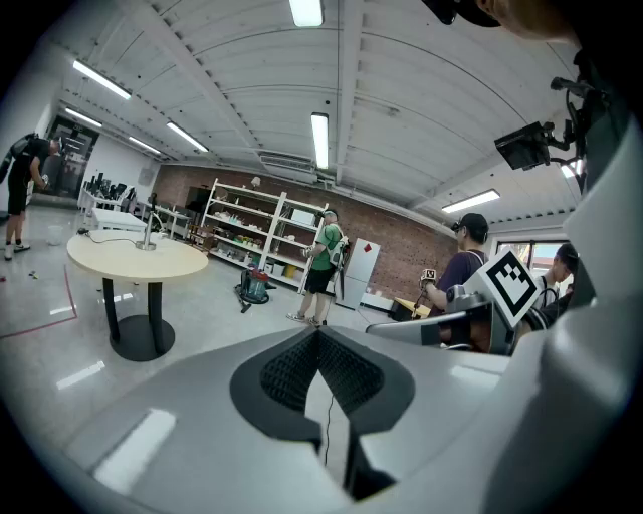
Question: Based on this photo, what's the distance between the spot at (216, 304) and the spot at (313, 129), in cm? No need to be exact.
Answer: 259 cm

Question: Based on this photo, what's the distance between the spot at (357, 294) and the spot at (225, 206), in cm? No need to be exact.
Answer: 425 cm

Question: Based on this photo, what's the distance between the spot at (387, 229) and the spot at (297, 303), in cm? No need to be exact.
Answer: 283 cm

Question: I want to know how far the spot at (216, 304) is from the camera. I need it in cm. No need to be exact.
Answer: 171 cm

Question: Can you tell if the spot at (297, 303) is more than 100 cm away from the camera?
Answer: yes

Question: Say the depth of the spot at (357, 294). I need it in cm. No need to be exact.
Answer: 316 cm

